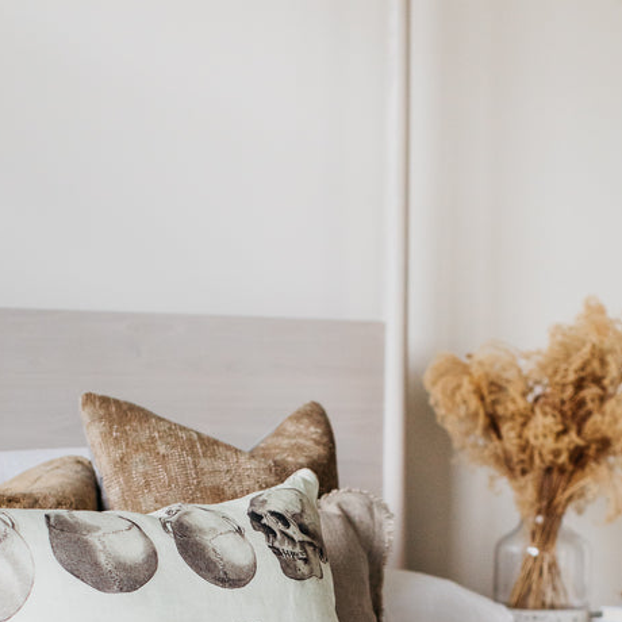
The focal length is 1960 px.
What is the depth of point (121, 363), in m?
3.28
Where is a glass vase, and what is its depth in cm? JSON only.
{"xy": [544, 575], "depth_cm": 353.0}
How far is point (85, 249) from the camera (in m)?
3.32
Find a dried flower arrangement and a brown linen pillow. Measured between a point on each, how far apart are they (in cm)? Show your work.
Dried flower arrangement: pixel (563, 421), depth ≈ 343.2 cm
Brown linen pillow: pixel (194, 456), depth ≈ 281.9 cm
Gap across the image ≈ 62.6 cm
Depth gap = 343.2 − 281.9 = 61.3 cm
Distance = √(gap across the image² + depth gap²) = √(62.6² + 61.3²) = 87.6 cm
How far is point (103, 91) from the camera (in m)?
3.32
